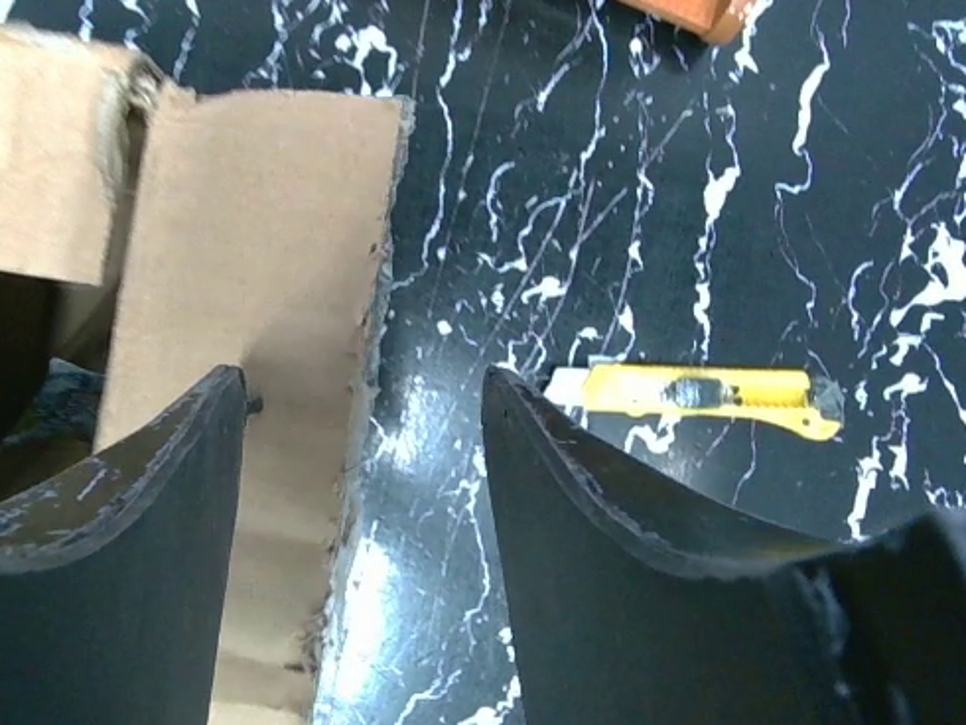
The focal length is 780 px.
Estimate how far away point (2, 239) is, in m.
0.158
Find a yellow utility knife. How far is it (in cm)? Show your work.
Location: (799, 402)
Opposite edges: (555, 372), (842, 410)
Span in pixels = sqrt((842 - 555)^2 + (410 - 372)^2) = 290 px
Physical span: about 14.2 cm
Depth = focal length * physical span / span in pixels = 780 * 14.2 / 290 = 38.2 cm
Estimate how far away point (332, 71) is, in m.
0.384
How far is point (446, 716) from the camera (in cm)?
36.9
